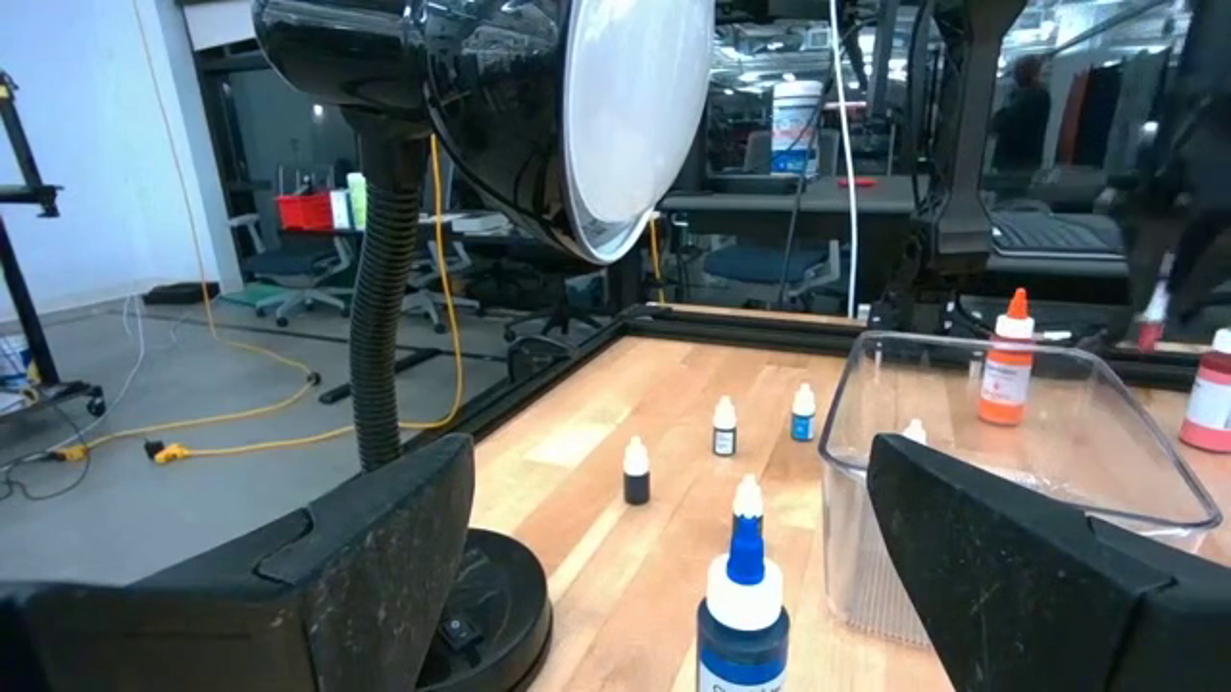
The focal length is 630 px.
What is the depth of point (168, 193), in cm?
326.3
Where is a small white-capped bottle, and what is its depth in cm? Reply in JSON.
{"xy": [724, 414], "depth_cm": 51.8}
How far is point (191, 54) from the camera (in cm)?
324.1
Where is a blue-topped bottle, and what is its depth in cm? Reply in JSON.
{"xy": [741, 614], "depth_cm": 21.5}
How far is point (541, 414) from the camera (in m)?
0.595
